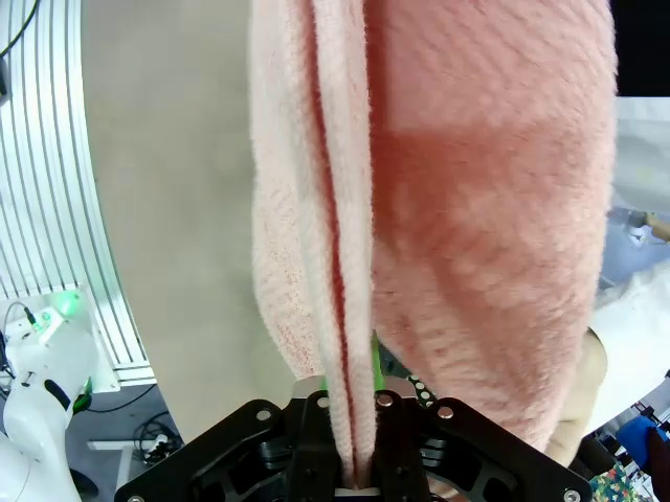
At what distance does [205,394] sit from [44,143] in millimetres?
499

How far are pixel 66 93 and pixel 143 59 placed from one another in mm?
224

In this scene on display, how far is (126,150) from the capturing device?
1.306 ft

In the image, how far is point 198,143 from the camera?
16.53 inches

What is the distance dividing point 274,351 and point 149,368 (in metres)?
0.309

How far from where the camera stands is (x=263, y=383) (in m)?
0.579

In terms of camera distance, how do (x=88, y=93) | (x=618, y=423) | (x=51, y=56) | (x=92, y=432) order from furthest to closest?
(x=618, y=423) > (x=92, y=432) > (x=51, y=56) > (x=88, y=93)

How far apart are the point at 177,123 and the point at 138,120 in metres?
0.050

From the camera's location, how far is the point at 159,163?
41.6 cm

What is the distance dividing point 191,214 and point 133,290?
5.46 inches

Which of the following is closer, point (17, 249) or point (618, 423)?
point (17, 249)

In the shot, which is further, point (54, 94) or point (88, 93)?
point (54, 94)

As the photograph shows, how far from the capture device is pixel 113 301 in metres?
0.600

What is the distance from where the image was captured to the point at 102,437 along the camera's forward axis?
5.341 ft

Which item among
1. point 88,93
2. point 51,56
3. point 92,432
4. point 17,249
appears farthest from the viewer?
point 92,432

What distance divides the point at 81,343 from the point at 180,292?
11.55 inches

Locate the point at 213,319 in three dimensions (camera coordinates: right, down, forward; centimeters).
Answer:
(-17.7, 8.9, 51.5)

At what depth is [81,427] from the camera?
1577mm

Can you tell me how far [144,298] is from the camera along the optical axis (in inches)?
18.78

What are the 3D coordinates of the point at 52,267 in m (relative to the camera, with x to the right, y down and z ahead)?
(-0.511, 0.018, 0.544)

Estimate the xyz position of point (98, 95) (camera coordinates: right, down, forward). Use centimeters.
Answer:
(-28.7, -19.5, 36.2)

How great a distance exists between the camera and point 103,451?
1.654 meters

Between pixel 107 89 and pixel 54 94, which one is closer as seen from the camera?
pixel 107 89
